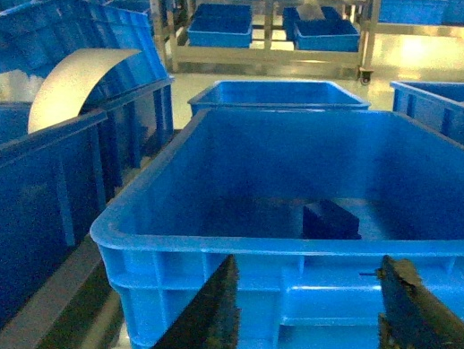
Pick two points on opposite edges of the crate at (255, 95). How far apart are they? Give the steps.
Actual size ≈ 33.9 cm
Endpoints: (191, 98), (349, 93)
Size in pixels = √((349 − 191)² + (98 − 93)²) = 158 px
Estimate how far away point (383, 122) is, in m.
0.586
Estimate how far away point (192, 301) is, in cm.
8.1
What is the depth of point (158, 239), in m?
0.193
